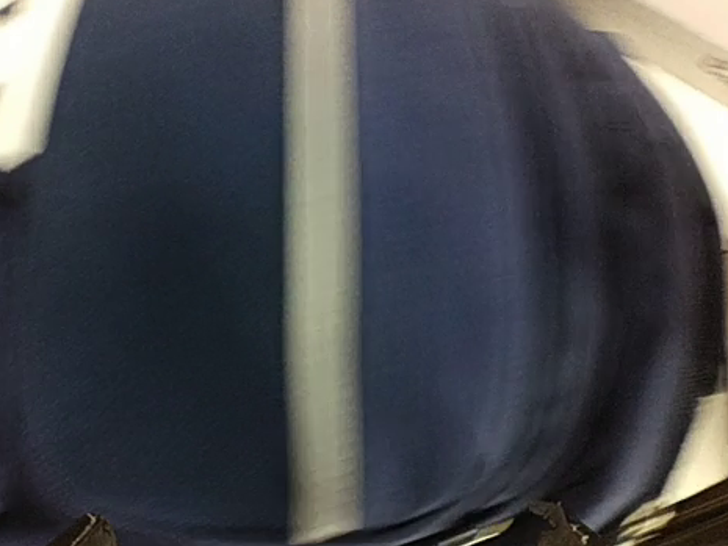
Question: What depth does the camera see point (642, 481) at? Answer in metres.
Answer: 0.132 m

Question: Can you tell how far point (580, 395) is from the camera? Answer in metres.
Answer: 0.134 m

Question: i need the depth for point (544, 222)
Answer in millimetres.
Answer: 136 mm

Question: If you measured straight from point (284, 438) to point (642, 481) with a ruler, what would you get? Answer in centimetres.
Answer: 10.3 cm

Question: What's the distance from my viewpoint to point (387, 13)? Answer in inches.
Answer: 5.9 in

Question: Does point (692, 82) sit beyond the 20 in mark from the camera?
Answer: No

